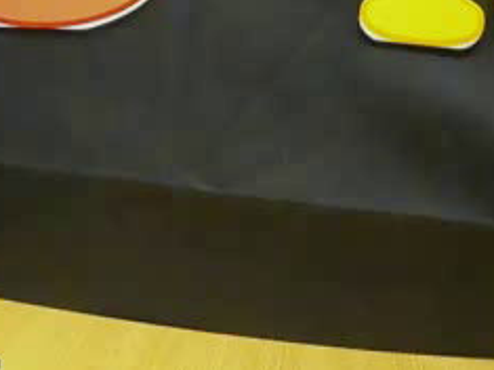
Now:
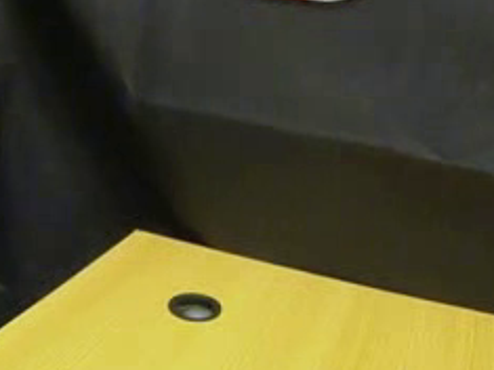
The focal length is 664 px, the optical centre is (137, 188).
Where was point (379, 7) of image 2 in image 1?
[139, 30]
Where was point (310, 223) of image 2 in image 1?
[90, 264]
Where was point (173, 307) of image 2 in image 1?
out of view
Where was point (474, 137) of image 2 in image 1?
[251, 160]
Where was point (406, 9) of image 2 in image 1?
[168, 29]
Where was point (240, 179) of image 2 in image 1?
[13, 223]
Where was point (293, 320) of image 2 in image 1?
out of view
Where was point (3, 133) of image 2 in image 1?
out of view
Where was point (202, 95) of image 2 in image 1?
out of view
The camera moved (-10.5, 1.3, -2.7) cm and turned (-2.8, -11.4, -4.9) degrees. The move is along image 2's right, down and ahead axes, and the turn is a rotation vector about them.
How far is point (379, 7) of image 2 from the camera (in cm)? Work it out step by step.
In image 1: (139, 30)
Lens distortion: too large to triangulate
Depth ~ 59.9 cm
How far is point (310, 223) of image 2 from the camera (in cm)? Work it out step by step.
In image 1: (90, 264)
Lens distortion: too large to triangulate
Depth ~ 68.9 cm
